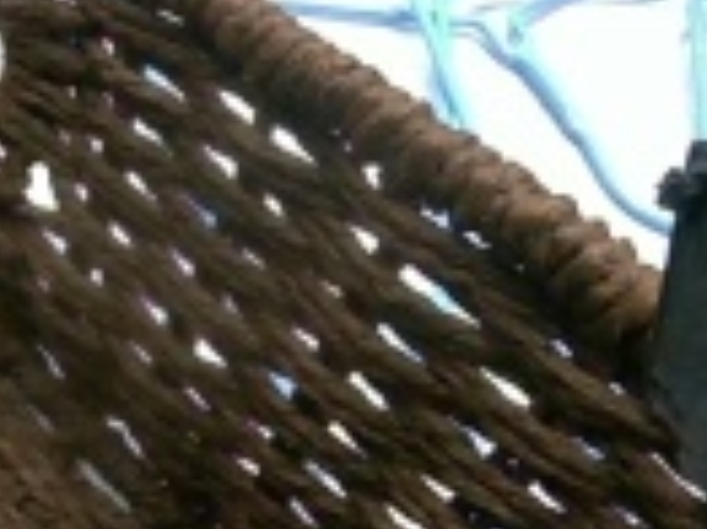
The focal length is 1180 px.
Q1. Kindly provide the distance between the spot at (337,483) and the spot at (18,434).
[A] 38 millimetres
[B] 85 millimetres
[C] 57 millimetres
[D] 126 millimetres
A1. B

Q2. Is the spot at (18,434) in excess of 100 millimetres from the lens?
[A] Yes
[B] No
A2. A

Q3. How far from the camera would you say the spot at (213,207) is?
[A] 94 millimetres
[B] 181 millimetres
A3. B

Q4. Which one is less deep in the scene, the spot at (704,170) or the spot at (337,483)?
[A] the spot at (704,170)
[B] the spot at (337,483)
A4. A

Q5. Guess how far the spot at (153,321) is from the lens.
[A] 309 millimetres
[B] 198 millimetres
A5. B

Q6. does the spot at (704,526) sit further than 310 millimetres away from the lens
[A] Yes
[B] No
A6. B

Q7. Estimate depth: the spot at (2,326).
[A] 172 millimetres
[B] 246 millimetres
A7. B

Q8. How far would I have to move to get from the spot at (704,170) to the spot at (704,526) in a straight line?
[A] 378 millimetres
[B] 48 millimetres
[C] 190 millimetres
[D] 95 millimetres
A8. B

